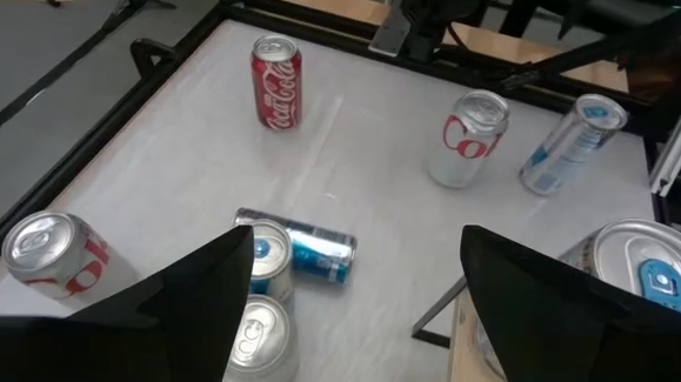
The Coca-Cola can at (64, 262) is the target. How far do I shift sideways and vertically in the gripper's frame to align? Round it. Left by 22 centimeters; down by 12 centimeters.
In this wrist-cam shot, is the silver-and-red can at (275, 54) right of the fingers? Nope.
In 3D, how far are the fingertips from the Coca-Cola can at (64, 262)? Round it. Roughly 30 centimeters.
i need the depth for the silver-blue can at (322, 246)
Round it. Roughly 39 centimeters.
